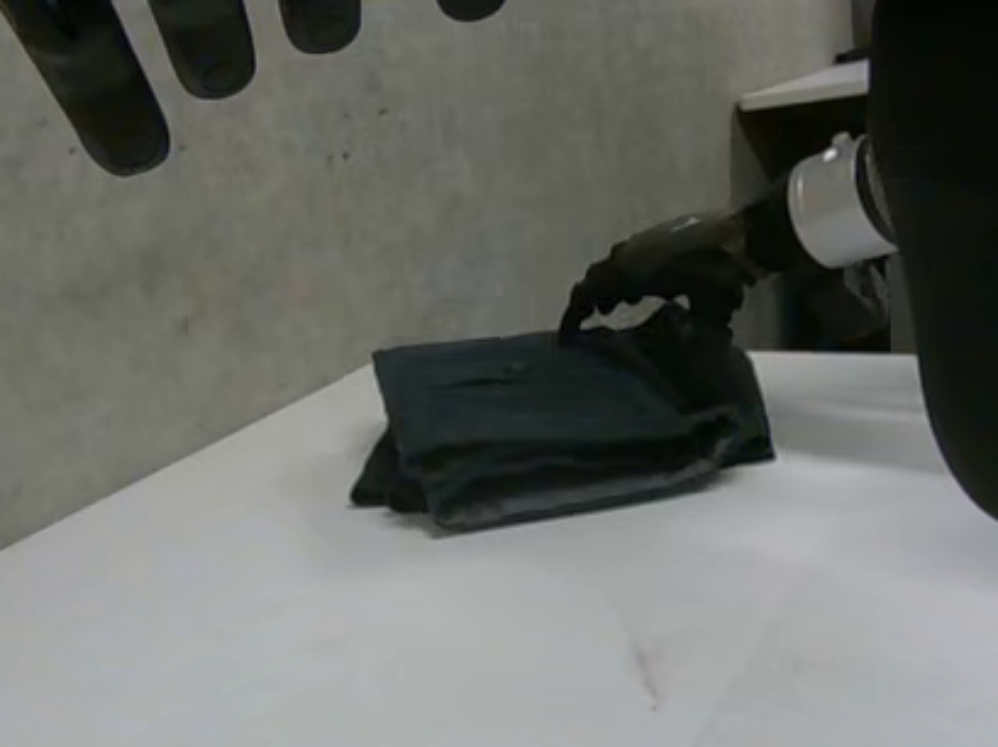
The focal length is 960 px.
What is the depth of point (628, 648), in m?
0.426
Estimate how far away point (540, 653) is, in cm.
43.4
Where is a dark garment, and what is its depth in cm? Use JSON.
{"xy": [530, 425], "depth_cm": 56.0}
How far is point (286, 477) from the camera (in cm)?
71.0
